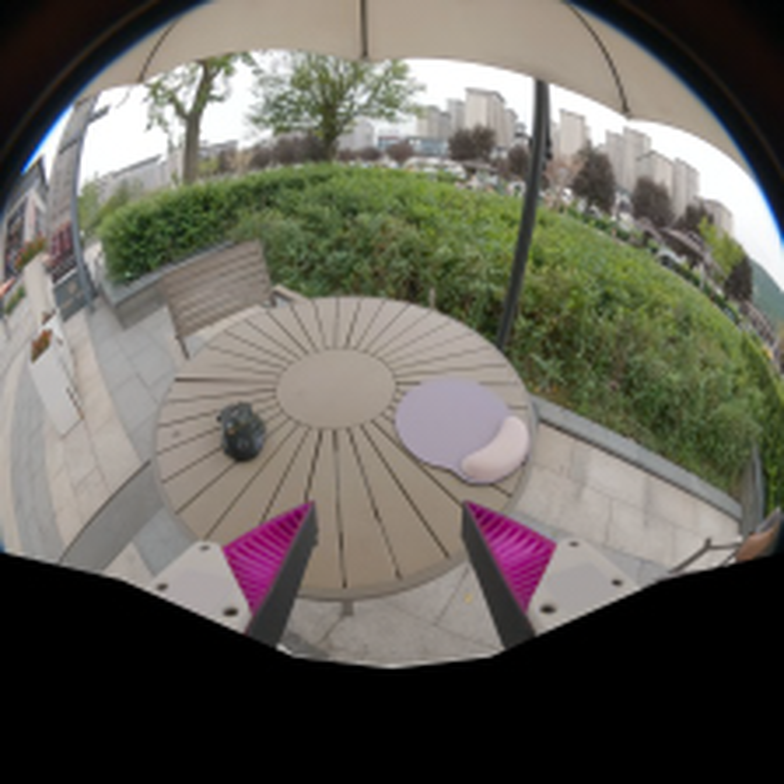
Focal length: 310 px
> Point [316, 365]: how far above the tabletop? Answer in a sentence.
Its height is 0.0 cm.
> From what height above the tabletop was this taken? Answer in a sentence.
It's 41.6 cm up.
